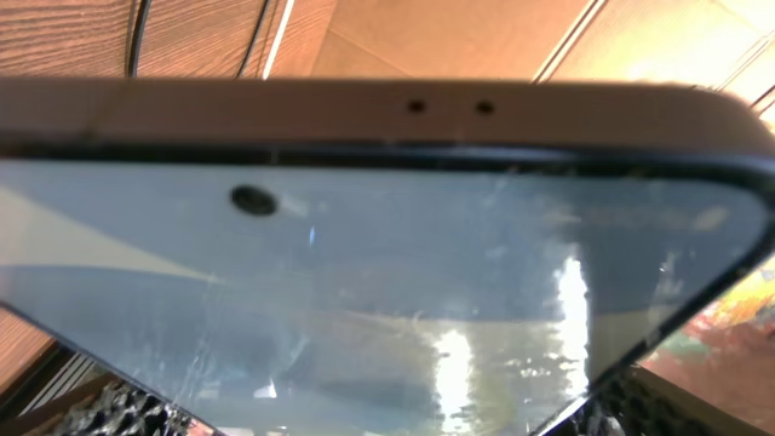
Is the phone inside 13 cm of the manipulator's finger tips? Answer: yes
